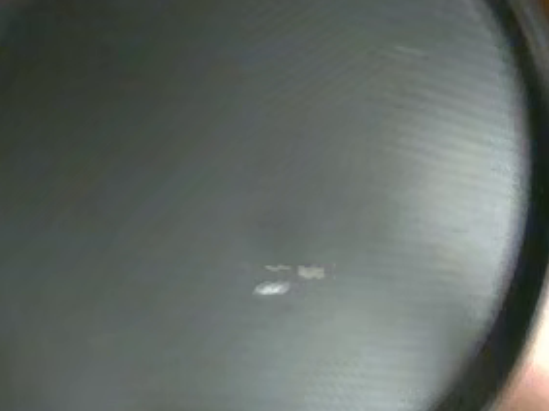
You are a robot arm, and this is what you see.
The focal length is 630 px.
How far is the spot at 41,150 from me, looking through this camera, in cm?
The spot at 41,150 sits about 26.9 cm away.
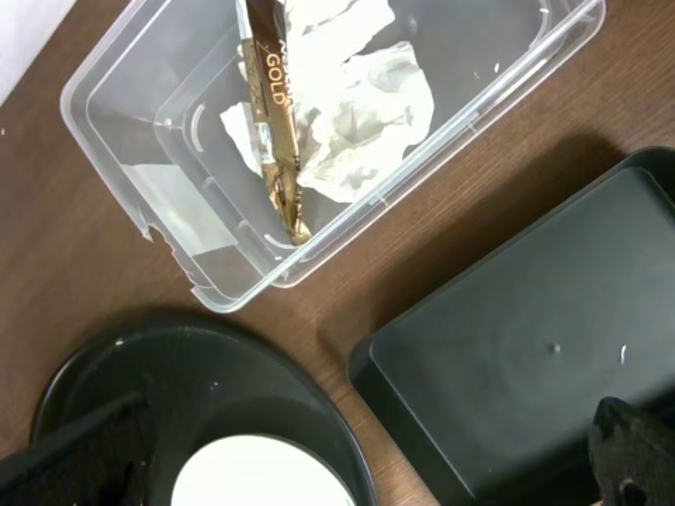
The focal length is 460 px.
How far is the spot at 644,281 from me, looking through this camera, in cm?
The spot at 644,281 sits about 31.0 cm away.
